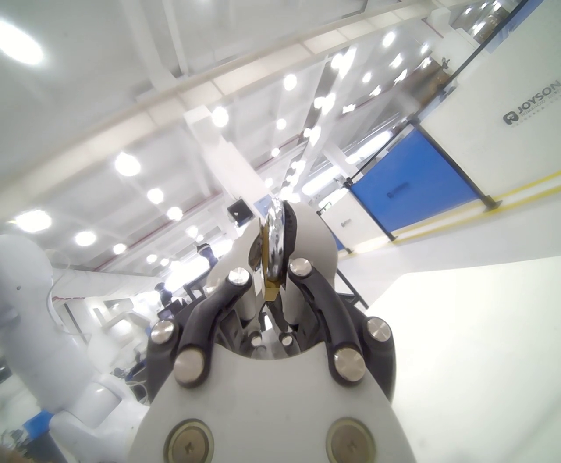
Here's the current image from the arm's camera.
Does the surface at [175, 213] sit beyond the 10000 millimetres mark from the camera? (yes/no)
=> no
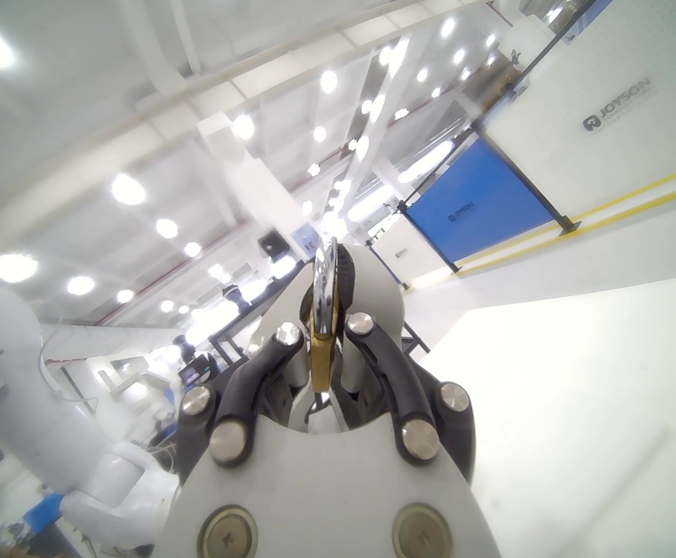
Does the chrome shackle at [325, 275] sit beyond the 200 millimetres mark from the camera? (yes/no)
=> no
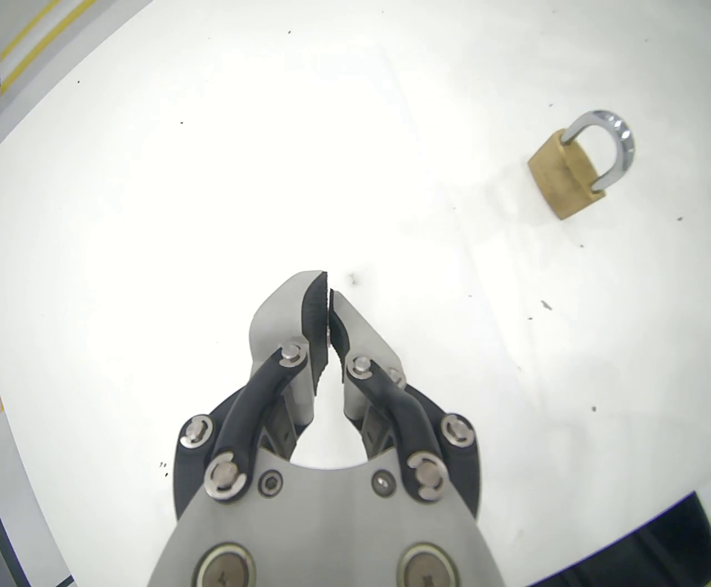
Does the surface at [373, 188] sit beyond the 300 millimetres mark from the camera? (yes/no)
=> no
